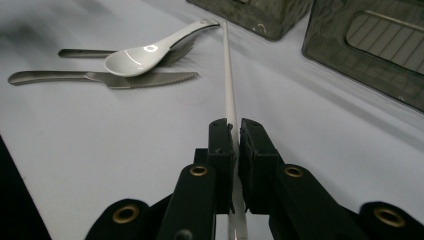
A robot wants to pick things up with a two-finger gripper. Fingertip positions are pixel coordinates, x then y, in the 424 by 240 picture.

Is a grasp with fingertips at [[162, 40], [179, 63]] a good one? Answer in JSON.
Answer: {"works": true}

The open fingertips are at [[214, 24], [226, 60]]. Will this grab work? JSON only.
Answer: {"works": false, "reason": "slips"}

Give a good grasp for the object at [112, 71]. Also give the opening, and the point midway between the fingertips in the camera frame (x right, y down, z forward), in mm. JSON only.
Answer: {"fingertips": [[154, 39], [185, 57]], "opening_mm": 52, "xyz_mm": [-48, -81, 244]}

